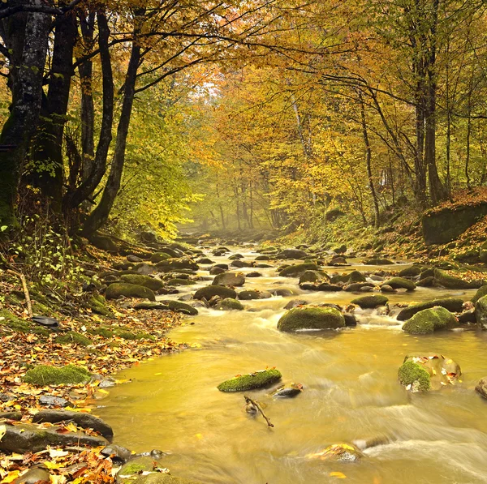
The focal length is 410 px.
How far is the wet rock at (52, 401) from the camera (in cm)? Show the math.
Opposite edges: (38, 400), (70, 403)
Physical size ≈ 32.6 cm
Size in the image = √((70 - 38)² + (403 - 400)²) = 32 px
Distance = focal length × physical size / size in the image = 410 × 32.6 / 32 = 417.7 cm
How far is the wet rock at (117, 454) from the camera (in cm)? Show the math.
Opposite edges: (103, 448), (130, 457)
Physical size ≈ 23.4 cm
Size in the image = √((130 - 103)² + (457 - 448)²) = 28 px
Distance = focal length × physical size / size in the image = 410 × 23.4 / 28 = 342.6 cm
